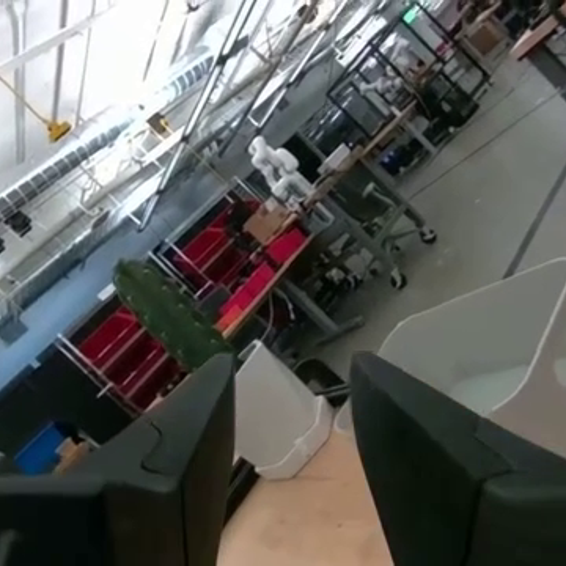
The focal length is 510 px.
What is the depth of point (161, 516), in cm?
5.0
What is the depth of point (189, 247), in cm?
424.7
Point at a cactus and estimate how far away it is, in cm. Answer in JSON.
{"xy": [164, 308], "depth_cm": 64.1}
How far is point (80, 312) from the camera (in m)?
4.435
